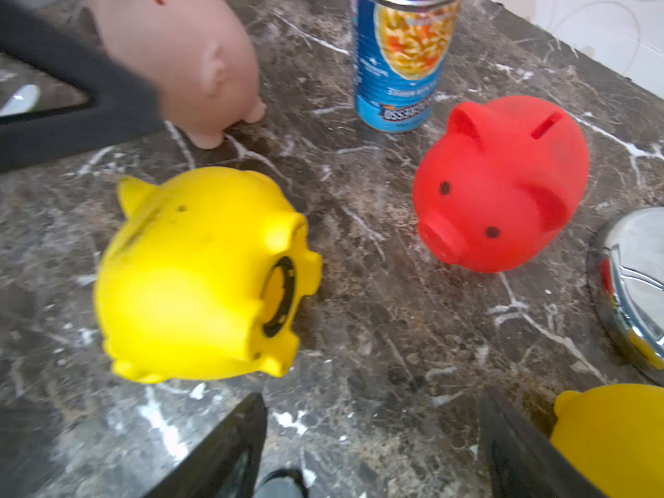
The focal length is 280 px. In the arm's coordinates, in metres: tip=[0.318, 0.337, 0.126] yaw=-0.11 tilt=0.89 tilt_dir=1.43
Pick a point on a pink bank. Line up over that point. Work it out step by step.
Pink bank: pixel (189, 55)
Spot straight below the gripper: (365, 395)
Gap right in the picture ≈ -0.128 m
Gap up in the picture ≈ 0.198 m
Picture right, in the arm's axes = (cos(yaw), sin(yaw)) = (cos(-0.11), sin(-0.11)) = (0.994, -0.110)
Picture up, in the arm's axes = (-sin(yaw), cos(yaw)) = (0.110, 0.994)
Move = gap right · picture right + gap up · picture up = -0.128 · (0.994, -0.110) + 0.198 · (0.110, 0.994) = (-0.105, 0.211) m
Goal = tip + move = (0.318, 0.337) + (-0.105, 0.211) = (0.213, 0.548) m
Distance to move = √((-0.105)² + 0.211²) = 0.236 m
Lined up before moving (within 0.02 m)? 0.236 ≥ 0.02, so no
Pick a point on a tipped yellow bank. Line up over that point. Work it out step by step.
Tipped yellow bank: pixel (199, 276)
Spot straight below the gripper: (365, 395)
Gap right in the picture ≈ -0.078 m
Gap up in the picture ≈ 0.047 m
Picture right, in the arm's axes = (cos(yaw), sin(yaw)) = (cos(-0.11), sin(-0.11)) = (0.994, -0.110)
Picture up, in the arm's axes = (-sin(yaw), cos(yaw)) = (0.110, 0.994)
Move = gap right · picture right + gap up · picture up = -0.078 · (0.994, -0.110) + 0.047 · (0.110, 0.994) = (-0.072, 0.055) m
Goal = tip + move = (0.318, 0.337) + (-0.072, 0.055) = (0.246, 0.392) m
Distance to move = √((-0.072)² + 0.055²) = 0.091 m
Lined up before moving (within 0.02 m)? 0.091 ≥ 0.02, so no
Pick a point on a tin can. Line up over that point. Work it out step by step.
Tin can: pixel (401, 65)
Spot straight below the gripper: (365, 395)
Gap right in the picture ≈ 0.022 m
Gap up in the picture ≈ 0.218 m
Picture right, in the arm's axes = (cos(yaw), sin(yaw)) = (cos(-0.11), sin(-0.11)) = (0.994, -0.110)
Picture up, in the arm's axes = (-sin(yaw), cos(yaw)) = (0.110, 0.994)
Move = gap right · picture right + gap up · picture up = 0.022 · (0.994, -0.110) + 0.218 · (0.110, 0.994) = (0.046, 0.214) m
Goal = tip + move = (0.318, 0.337) + (0.046, 0.214) = (0.364, 0.551) m
Distance to move = √(0.046² + 0.214²) = 0.219 m
Lined up before moving (within 0.02 m)? 0.219 ≥ 0.02, so no
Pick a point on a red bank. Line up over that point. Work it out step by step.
Red bank: pixel (500, 185)
Spot straight below the gripper: (365, 395)
Gap right in the picture ≈ 0.070 m
Gap up in the picture ≈ 0.099 m
Picture right, in the arm's axes = (cos(yaw), sin(yaw)) = (cos(-0.11), sin(-0.11)) = (0.994, -0.110)
Picture up, in the arm's axes = (-sin(yaw), cos(yaw)) = (0.110, 0.994)
Move = gap right · picture right + gap up · picture up = 0.070 · (0.994, -0.110) + 0.099 · (0.110, 0.994) = (0.080, 0.091) m
Goal = tip + move = (0.318, 0.337) + (0.080, 0.091) = (0.398, 0.428) m
Distance to move = √(0.080² + 0.091²) = 0.121 m
Lined up before moving (within 0.02 m)? 0.121 ≥ 0.02, so no
